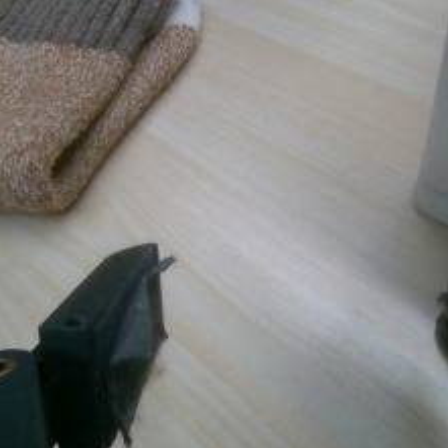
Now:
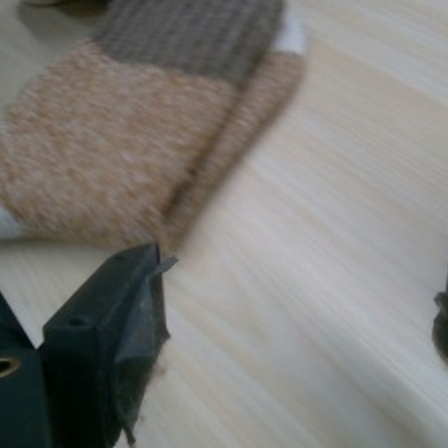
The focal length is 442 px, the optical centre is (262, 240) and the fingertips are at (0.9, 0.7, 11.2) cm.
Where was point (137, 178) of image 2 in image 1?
[25, 139]
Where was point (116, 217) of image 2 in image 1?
[5, 176]
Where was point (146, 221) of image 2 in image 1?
[34, 177]
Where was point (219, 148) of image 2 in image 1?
[113, 114]
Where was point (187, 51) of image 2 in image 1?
[80, 27]
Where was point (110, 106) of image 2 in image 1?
[5, 81]
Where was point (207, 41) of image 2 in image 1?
[98, 17]
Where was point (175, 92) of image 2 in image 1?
[67, 64]
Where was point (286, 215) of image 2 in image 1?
[177, 168]
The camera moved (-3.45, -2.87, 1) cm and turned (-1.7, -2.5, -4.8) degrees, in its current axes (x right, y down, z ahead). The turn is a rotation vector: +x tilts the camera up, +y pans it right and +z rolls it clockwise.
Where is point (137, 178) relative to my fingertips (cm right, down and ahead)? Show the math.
Match in image 1: (25, 139)
Lens distortion: small
With the camera's turn undone = (25, 139) rotated by (1.7, 2.5, 4.8) degrees = (57, 109)
Shift in x = 57 - 137 = -80 px
Pixels from centre = 57 - 262 = -205 px
Depth = (focal length × move right - pixels from centre × move ahead) / shift = (442 × (-3.45) - (-205) × 1) / (-80) = (-1524.9 - (-205)) / (-80) = -1319.9 / (-80) = 16.5 cm
Right of the camera = (x - centre x) × depth / focal length = (137 - 262) × 16.5 / 442 = -4.7 cm
Down from the camera = (y - centre y) × depth / focal length = (178 - 240) × 16.5 / 442 = -2.3 cm
Offset = (right, down, depth) - fingertips = (-4.7, -2.3, 16.5) - (0.9, 0.7, 11.2) = (-5.6, -3.0, 5.3) cm
If I closed now, would that point be between the fingertips? no
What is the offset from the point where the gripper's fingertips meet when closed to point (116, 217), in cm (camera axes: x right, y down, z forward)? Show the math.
Match in image 1: (5, 176)
Lens distortion: small
With the camera's turn undone = (5, 176) rotated by (1.7, 2.5, 4.8) degrees = (35, 144)
Shift in x = 35 - 116 = -81 px
Pixels from centre = 35 - 262 = -227 px
Depth = (focal length × move right - pixels from centre × move ahead) / shift = (442 × (-3.45) - (-227) × 1) / (-81) = (-1524.9 - (-227)) / (-81) = -1297.9 / (-81) = 16.0 cm
Right of the camera = (x - centre x) × depth / focal length = (116 - 262) × 16.0 / 442 = -5.3 cm
Down from the camera = (y - centre y) × depth / focal length = (217 - 240) × 16.0 / 442 = -0.8 cm
Offset = (right, down, depth) - fingertips = (-5.3, -0.8, 16.0) - (0.9, 0.7, 11.2) = (-6.2, -1.5, 4.8) cm
If I closed now, would that point be between the fingertips? no
